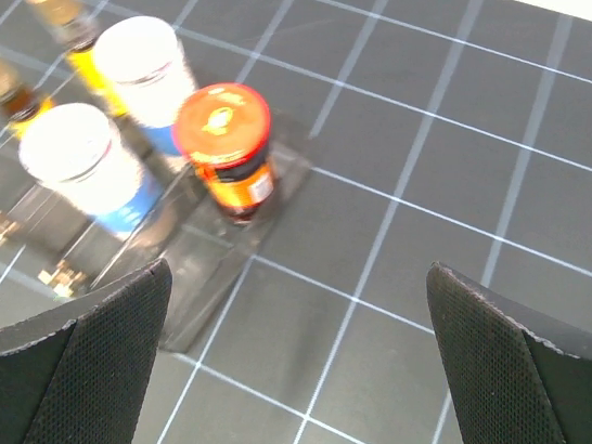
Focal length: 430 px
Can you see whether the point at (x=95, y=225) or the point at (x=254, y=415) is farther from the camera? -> The point at (x=95, y=225)
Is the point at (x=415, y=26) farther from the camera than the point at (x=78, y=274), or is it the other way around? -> The point at (x=415, y=26)
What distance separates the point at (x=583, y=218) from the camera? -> Approximately 0.400 metres
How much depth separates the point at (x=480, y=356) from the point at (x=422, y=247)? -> Approximately 0.294 metres
